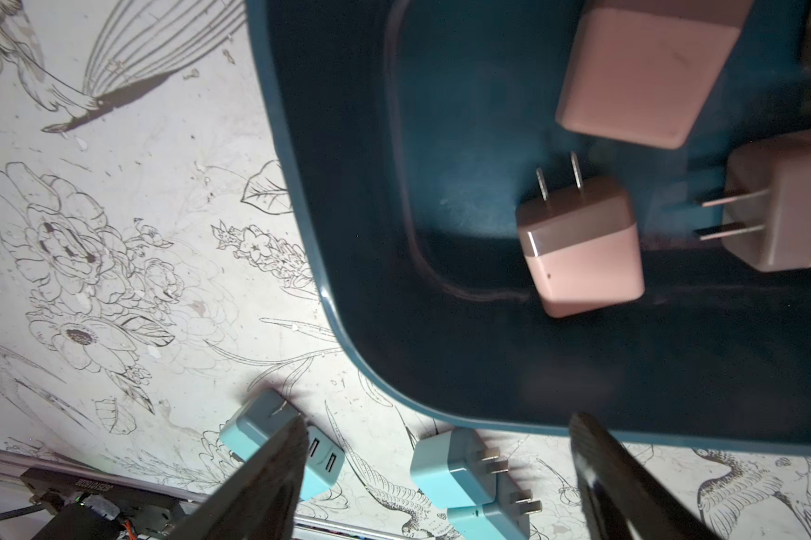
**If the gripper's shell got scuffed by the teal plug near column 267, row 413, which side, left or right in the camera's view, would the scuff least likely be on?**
Right

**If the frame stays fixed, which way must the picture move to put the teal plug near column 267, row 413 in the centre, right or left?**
Right

